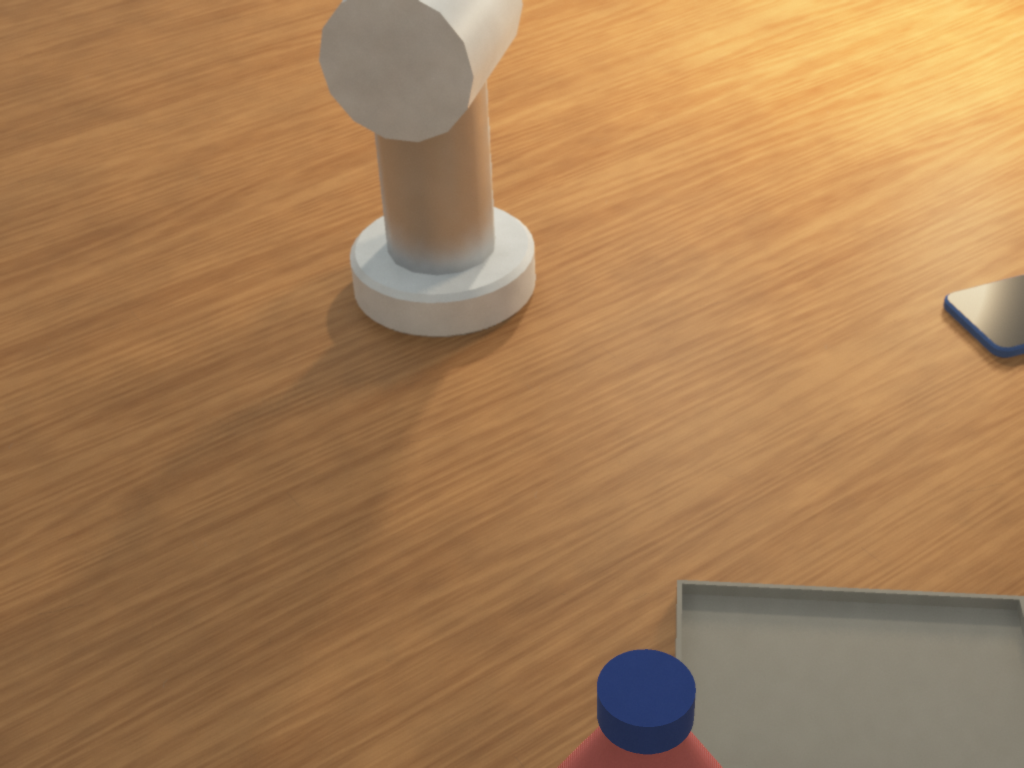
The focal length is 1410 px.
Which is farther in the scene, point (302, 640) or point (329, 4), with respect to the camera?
point (329, 4)

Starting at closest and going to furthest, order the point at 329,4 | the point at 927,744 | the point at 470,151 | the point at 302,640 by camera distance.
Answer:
the point at 927,744
the point at 302,640
the point at 470,151
the point at 329,4

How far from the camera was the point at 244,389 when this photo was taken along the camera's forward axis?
2.984ft

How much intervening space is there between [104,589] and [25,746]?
10.6cm

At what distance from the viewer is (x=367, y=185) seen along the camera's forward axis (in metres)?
1.11

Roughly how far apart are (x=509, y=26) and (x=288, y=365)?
261 mm

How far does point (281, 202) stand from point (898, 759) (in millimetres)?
645

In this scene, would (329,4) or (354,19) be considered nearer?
(354,19)

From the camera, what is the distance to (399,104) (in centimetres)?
84.9

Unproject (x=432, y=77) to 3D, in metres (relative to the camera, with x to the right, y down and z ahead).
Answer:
(-0.047, -0.181, 0.832)

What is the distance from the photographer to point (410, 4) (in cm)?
80.6

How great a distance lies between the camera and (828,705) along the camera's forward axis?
0.69 m

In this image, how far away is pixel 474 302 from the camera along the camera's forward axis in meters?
0.93

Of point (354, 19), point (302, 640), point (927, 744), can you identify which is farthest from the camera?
point (354, 19)

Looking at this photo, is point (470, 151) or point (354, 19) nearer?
point (354, 19)

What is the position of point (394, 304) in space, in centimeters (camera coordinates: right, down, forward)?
(-7.8, -5.3, 93.4)

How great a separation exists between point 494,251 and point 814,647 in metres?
0.37

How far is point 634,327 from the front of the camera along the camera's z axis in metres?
0.95

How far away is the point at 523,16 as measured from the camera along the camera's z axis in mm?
1348

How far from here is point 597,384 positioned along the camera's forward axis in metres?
0.90

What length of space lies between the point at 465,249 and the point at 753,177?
0.28m

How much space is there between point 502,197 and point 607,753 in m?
0.70

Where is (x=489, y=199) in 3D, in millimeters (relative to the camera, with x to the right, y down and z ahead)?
(-15, -123, 935)
